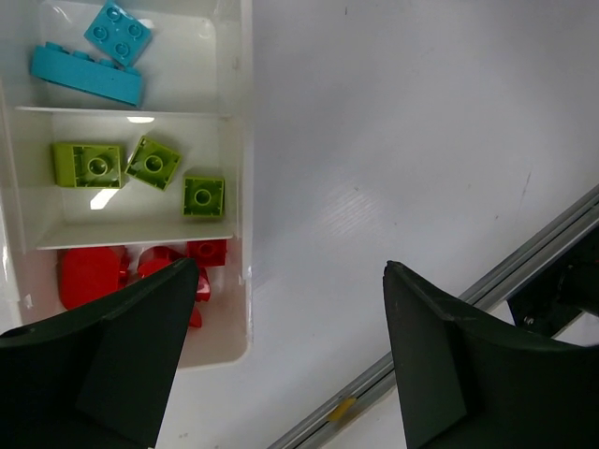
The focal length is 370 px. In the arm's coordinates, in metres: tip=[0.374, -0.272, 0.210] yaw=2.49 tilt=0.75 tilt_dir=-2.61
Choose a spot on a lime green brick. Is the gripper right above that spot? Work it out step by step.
Lime green brick: at (153, 166)
Where the gripper would land: (237, 221)
Error right in the image ≈ -0.054 m
Error up in the image ≈ 0.035 m
Image right, in the arm's axes = (cos(yaw), sin(yaw)) = (cos(2.49), sin(2.49)) = (-0.795, 0.606)
Image up, in the arm's axes = (-sin(yaw), cos(yaw)) = (-0.606, -0.795)
Move = error right × image right + error up × image up = -0.054 × (-0.795, 0.606) + 0.035 × (-0.606, -0.795) = (0.022, -0.061) m
Target = tip + move = (0.374, -0.272) + (0.022, -0.061) = (0.396, -0.333) m
Length of the move = √(0.022² + (-0.061)²) = 0.065 m
Lined up (within 0.02 m)? 0.065 ≥ 0.02, so no
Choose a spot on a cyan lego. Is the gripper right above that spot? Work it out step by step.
Cyan lego: at (115, 32)
Where the gripper would land: (237, 221)
Error right in the image ≈ -0.072 m
Error up in the image ≈ 0.127 m
Image right, in the arm's axes = (cos(yaw), sin(yaw)) = (cos(2.49), sin(2.49)) = (-0.795, 0.606)
Image up, in the arm's axes = (-sin(yaw), cos(yaw)) = (-0.606, -0.795)
Move = error right × image right + error up × image up = -0.072 × (-0.795, 0.606) + 0.127 × (-0.606, -0.795) = (-0.020, -0.145) m
Target = tip + move = (0.374, -0.272) + (-0.020, -0.145) = (0.354, -0.417) m
Length of the move = √((-0.020)² + (-0.145)²) = 0.146 m
Lined up (within 0.02 m)? 0.146 ≥ 0.02, so no
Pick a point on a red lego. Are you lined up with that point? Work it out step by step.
Red lego: at (92, 271)
Where the gripper would land: (237, 221)
Error right in the image ≈ -0.102 m
Error up in the image ≈ -0.041 m
Image right, in the arm's axes = (cos(yaw), sin(yaw)) = (cos(2.49), sin(2.49)) = (-0.795, 0.606)
Image up, in the arm's axes = (-sin(yaw), cos(yaw)) = (-0.606, -0.795)
Move = error right × image right + error up × image up = -0.102 × (-0.795, 0.606) + (-0.041) × (-0.606, -0.795) = (0.106, -0.029) m
Target = tip + move = (0.374, -0.272) + (0.106, -0.029) = (0.480, -0.301) m
Length of the move = √(0.106² + (-0.029)²) = 0.110 m
Lined up (within 0.02 m)? 0.110 ≥ 0.02, so no
